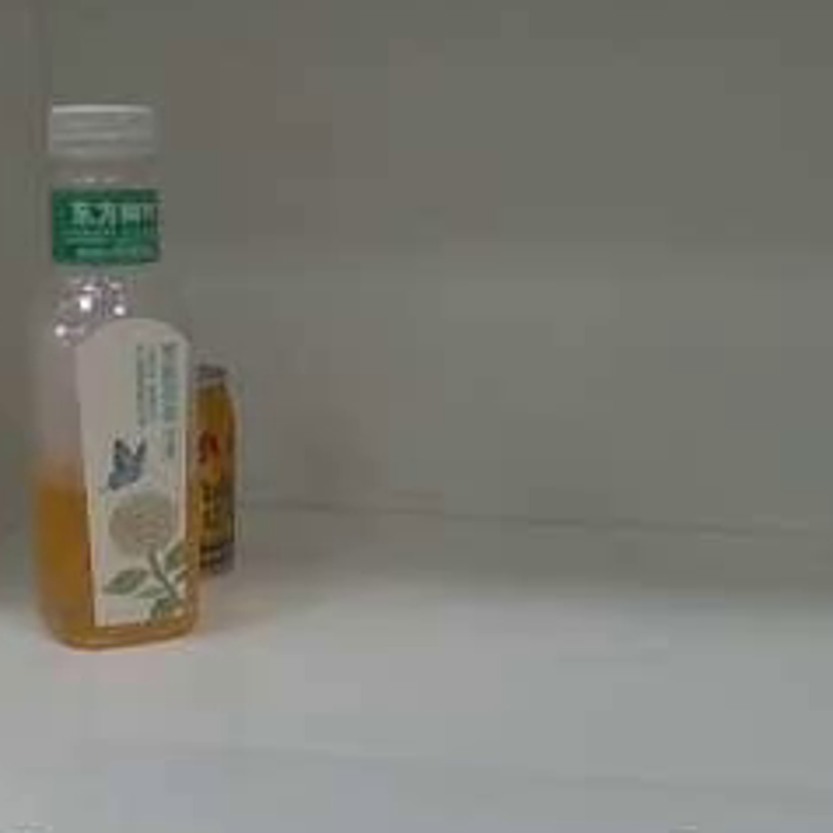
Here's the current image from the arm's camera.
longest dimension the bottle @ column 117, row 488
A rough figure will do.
~8 inches
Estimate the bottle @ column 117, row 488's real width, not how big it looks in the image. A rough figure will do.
~2 inches
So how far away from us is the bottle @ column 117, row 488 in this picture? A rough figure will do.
~21 inches
